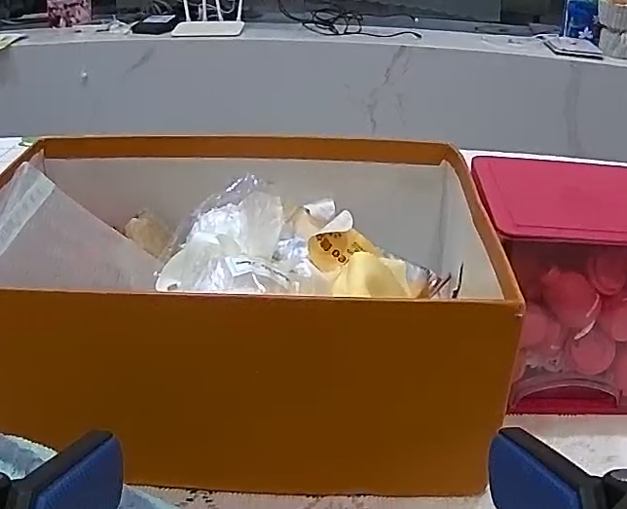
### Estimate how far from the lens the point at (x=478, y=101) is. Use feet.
The distance from the camera to the point at (x=478, y=101) is 6.1 feet.

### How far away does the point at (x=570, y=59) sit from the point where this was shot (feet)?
From where the picture was taken, the point at (x=570, y=59) is about 5.8 feet away.

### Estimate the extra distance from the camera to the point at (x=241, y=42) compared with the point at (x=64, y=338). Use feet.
Relative to the point at (x=64, y=338), the point at (x=241, y=42) is further back by 5.1 feet.

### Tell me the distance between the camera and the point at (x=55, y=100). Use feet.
From where the picture was taken, the point at (x=55, y=100) is about 6.5 feet away.

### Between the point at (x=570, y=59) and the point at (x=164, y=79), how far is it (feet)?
The straight-line distance between the point at (x=164, y=79) and the point at (x=570, y=59) is 3.6 feet.

